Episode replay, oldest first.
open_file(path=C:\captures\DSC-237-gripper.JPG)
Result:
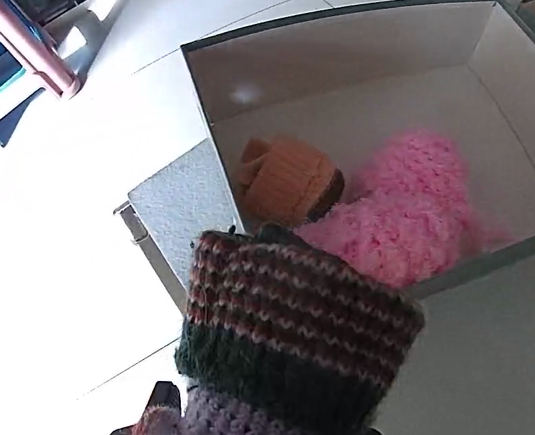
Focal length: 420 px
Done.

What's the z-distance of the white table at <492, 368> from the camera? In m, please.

Approx. 0.270 metres

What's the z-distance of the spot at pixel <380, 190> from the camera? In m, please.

Approx. 0.252 metres

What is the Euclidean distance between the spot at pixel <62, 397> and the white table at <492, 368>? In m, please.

Approx. 0.862 metres

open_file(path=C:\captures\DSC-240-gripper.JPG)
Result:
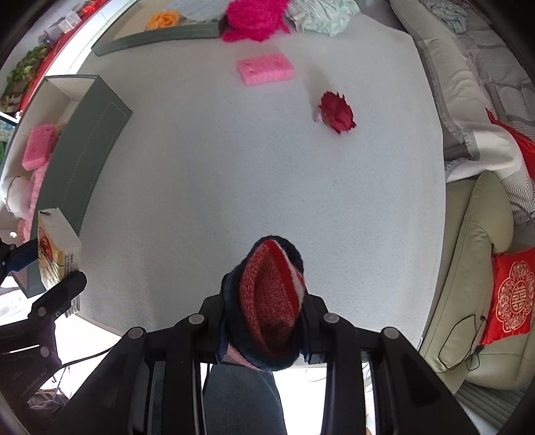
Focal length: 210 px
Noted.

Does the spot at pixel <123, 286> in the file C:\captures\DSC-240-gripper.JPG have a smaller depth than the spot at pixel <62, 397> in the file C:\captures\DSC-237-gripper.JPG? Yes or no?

Yes

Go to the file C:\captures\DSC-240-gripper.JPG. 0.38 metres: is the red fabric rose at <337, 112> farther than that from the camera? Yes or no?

No

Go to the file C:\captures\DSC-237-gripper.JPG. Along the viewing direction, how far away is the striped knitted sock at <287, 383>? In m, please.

Approx. 0.074 metres

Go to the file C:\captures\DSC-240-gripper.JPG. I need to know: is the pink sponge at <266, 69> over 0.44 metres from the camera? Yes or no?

No

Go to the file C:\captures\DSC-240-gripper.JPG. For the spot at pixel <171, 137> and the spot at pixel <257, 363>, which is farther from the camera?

The spot at pixel <171, 137>

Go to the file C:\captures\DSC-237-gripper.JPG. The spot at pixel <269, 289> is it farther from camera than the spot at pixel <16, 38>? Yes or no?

No

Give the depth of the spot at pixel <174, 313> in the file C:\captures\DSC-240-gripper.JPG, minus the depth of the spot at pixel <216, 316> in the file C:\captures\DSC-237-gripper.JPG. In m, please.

0.133 metres

